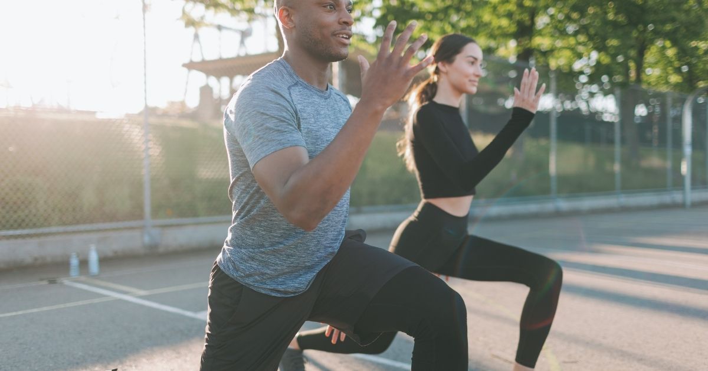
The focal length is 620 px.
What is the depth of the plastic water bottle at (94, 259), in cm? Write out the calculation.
Edges: (92, 244), (94, 275)
Real span ≈ 38.3 cm
Span in pixels = sqrt((94 - 92)^2 + (275 - 244)^2) = 31 px
Depth = focal length * real span / span in pixels = 620 * 38.3 / 31 = 766.0 cm
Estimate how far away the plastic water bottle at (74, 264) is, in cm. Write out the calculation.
Edges: (74, 252), (74, 277)
Real span ≈ 29.0 cm
Span in pixels = 277 - 252 = 25 px
Depth = focal length * real span / span in pixels = 620 * 29.0 / 25 = 719.2 cm
